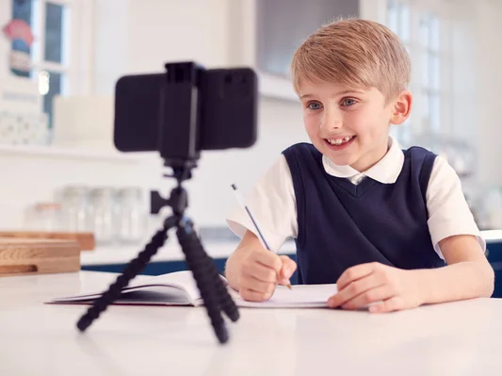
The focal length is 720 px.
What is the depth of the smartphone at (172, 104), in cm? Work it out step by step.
Edge pixels: (114, 110), (257, 110)
Actual size parallel to the image plane: about 12.3 cm
Apparent size = 257 - 114 = 143 px
Depth = focal length * actual size / apparent size = 720 * 12.3 / 143 = 61.9 cm
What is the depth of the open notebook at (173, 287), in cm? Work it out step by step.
Edge pixels: (47, 301), (326, 307)
Actual size parallel to the image plane: about 36.1 cm
Apparent size = sqrt((326 - 47)^2 + (307 - 301)^2) = 279 px
Depth = focal length * actual size / apparent size = 720 * 36.1 / 279 = 93.2 cm
